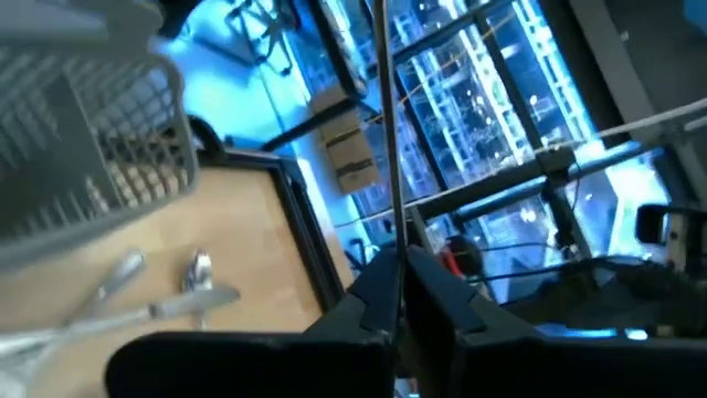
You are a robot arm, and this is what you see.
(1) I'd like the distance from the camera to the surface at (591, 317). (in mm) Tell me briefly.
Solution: The camera sees the surface at (591, 317) at a depth of 242 mm.
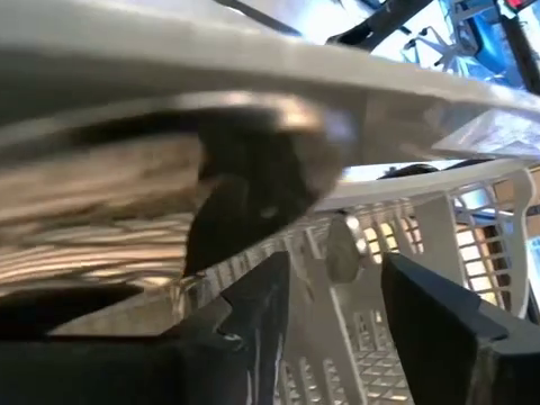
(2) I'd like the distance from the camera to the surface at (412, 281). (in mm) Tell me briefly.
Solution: The camera sees the surface at (412, 281) at a depth of 80 mm.
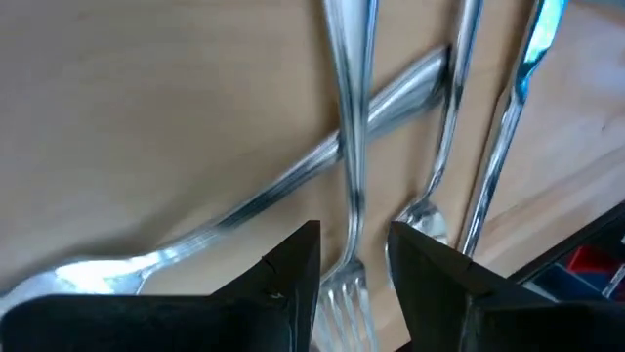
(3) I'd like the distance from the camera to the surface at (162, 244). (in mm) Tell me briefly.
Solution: The camera sees the surface at (162, 244) at a depth of 88 mm.
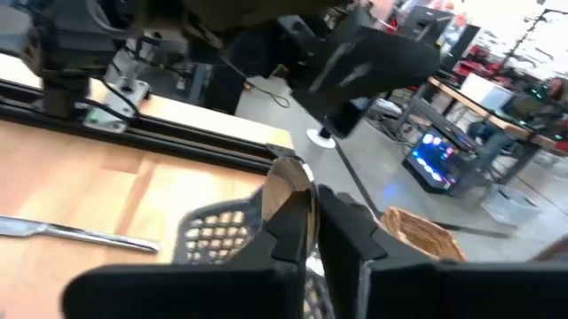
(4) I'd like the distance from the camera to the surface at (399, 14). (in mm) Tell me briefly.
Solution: The camera sees the surface at (399, 14) at a depth of 4437 mm.
